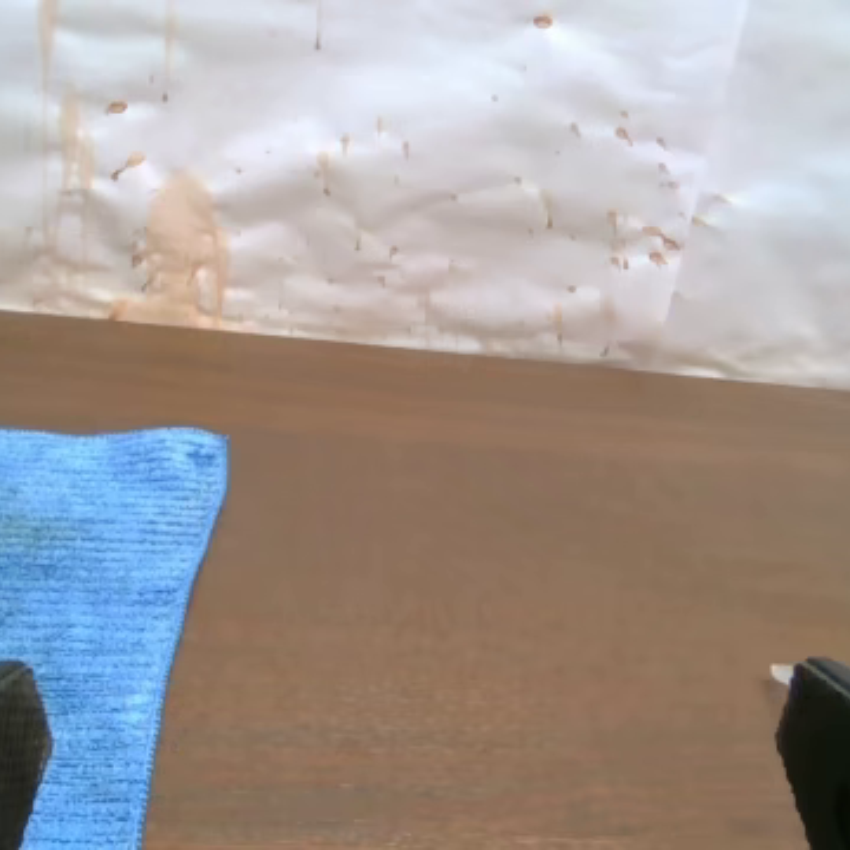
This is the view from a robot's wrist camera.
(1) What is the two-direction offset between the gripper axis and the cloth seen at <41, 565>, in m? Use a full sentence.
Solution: To line the gripper up with the cloth seen at <41, 565> in its own frame, it should move 0.176m left and 0.138m down.
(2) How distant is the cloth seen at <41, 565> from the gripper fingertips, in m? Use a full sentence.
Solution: From the fingertips, the distance to the cloth seen at <41, 565> comes to 0.302m.
